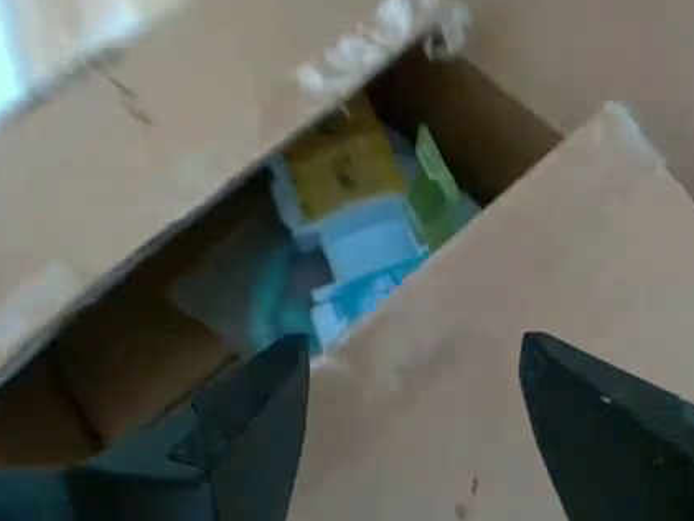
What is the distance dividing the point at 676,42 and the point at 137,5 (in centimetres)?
34.2

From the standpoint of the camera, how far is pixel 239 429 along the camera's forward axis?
0.219 feet

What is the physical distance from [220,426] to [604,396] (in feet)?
0.175

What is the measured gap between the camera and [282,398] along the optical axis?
0.082 meters

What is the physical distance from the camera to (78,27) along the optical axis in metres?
0.375

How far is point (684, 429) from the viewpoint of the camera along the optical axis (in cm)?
6.4

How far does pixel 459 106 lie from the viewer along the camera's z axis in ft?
0.753

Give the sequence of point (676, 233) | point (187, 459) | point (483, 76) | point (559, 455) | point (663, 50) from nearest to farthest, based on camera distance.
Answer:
point (187, 459)
point (559, 455)
point (676, 233)
point (483, 76)
point (663, 50)

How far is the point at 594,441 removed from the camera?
3.05 inches

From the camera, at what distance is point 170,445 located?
0.206 feet

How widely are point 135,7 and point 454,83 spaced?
0.261 meters

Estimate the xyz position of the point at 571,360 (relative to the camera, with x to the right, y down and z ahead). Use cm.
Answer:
(3.8, 1.7, 8.8)

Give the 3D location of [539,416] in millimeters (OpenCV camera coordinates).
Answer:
(35, 29, 96)

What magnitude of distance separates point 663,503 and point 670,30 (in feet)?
1.038

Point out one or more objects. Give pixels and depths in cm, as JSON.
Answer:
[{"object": "packets", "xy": [351, 241], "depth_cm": 21.9}]

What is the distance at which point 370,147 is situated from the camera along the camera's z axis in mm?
225

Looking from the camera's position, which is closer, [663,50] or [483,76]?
[483,76]

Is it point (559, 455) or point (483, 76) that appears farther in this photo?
point (483, 76)
